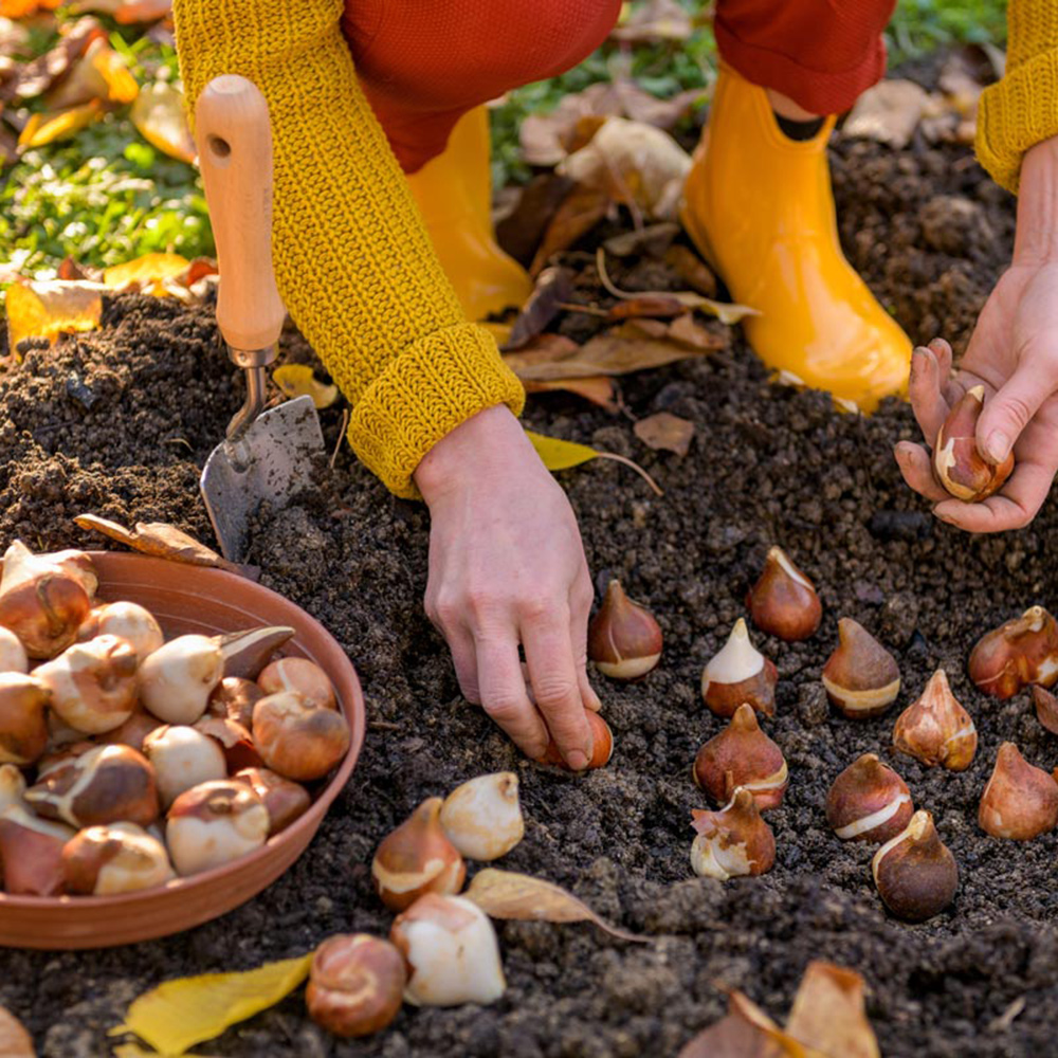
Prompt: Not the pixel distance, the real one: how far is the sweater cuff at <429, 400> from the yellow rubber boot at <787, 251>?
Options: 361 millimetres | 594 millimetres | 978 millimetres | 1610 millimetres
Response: 361 millimetres

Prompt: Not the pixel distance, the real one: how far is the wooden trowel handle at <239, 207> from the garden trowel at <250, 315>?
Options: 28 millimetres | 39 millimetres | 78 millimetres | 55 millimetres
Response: 55 millimetres

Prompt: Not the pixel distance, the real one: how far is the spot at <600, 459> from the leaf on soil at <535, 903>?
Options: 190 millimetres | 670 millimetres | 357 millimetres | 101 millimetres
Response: 357 millimetres

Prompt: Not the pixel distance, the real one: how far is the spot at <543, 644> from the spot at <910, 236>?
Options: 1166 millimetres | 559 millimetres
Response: 559 millimetres

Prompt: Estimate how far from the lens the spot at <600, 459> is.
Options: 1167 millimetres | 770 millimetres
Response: 1167 millimetres

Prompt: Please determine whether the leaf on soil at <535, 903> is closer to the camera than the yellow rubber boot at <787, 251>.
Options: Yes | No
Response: Yes

